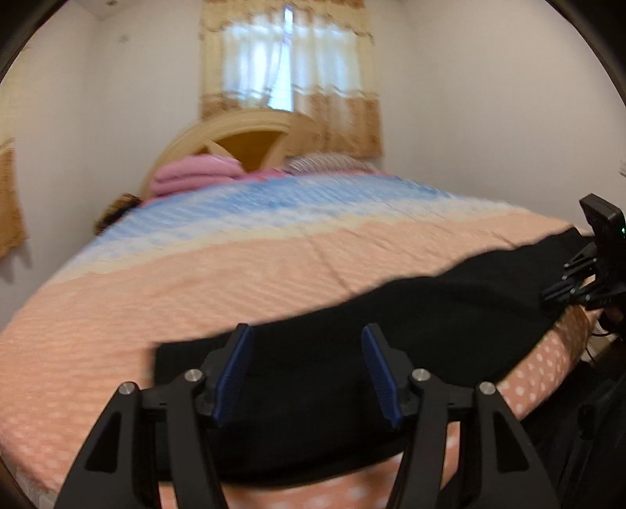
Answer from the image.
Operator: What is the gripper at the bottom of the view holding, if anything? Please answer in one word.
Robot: Nothing
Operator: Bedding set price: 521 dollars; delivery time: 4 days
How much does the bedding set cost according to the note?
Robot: The bedding set costs 521 dollars.
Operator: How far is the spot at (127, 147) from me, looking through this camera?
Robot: 140.4 centimeters or so.
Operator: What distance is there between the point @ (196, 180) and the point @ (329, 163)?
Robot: I'd say 94.0 centimeters.
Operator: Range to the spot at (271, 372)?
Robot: 16.4 centimeters.
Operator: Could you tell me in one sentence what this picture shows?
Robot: A bedroom with a large bed covered in peach and blue bedding, a black cloth lying across it, and a curtained window behind, seen past two dark gripper fingers.
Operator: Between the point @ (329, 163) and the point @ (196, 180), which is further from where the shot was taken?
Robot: The point @ (329, 163), it's more distant.
